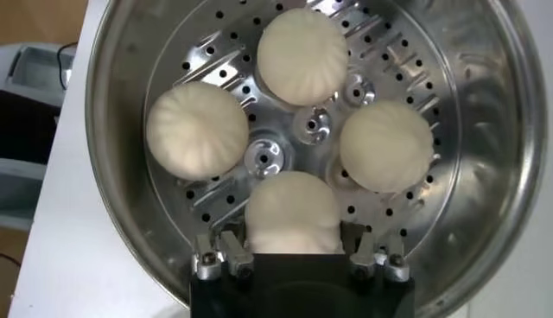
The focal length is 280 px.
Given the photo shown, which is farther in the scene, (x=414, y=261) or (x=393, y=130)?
(x=414, y=261)

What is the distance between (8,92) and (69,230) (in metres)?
0.597

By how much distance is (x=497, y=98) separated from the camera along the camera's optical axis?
21.0cm

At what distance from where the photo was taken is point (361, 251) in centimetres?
16.3

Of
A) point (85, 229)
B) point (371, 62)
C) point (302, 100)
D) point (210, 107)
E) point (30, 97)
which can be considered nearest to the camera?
point (210, 107)

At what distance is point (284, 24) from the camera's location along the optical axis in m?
0.212

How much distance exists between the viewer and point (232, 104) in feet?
0.685

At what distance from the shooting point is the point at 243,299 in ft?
0.423

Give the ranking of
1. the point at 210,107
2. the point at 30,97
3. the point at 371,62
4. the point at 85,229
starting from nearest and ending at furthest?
the point at 210,107, the point at 371,62, the point at 85,229, the point at 30,97

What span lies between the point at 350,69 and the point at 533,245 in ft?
1.017

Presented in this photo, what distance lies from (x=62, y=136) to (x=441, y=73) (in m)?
0.447

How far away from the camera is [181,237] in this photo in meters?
0.223

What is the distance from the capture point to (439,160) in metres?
0.254

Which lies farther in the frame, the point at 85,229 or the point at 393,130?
the point at 85,229

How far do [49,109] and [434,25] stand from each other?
91.3 centimetres

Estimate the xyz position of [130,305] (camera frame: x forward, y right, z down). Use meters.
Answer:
(0.356, -0.190, 0.184)

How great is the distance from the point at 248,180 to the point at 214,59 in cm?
10.8

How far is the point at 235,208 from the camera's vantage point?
235 millimetres

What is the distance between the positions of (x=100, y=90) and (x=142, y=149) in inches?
2.54

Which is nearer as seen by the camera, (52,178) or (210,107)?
(210,107)

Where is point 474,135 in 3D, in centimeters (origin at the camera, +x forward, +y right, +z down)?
(23.5, 16.3, -2.1)

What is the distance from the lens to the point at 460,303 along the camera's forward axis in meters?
0.175

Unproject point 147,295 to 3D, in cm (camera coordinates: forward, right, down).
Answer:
(35.9, -16.9, 17.2)
